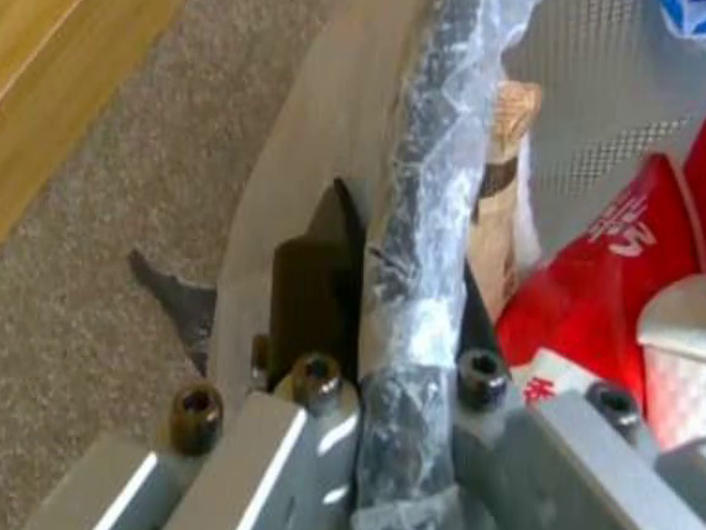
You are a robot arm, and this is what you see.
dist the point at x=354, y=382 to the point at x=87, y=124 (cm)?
Roughly 28.2 centimeters.
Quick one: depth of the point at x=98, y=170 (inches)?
It's roughly 13.1 inches from the lens.
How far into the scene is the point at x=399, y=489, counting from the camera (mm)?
97 millimeters, roughly.
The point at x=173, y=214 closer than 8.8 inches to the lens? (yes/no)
no
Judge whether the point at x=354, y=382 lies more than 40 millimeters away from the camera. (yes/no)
yes
